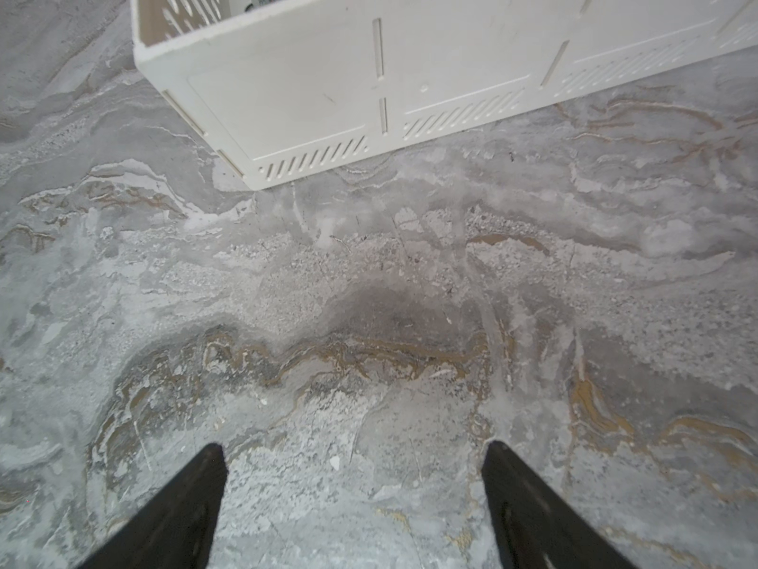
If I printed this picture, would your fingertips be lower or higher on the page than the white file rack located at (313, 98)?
Lower

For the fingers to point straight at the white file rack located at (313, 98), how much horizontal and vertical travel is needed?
0.8 inches to the left, 3.6 inches up

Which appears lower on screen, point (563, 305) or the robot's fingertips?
The robot's fingertips

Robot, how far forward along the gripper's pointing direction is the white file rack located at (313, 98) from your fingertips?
Around 3.6 inches

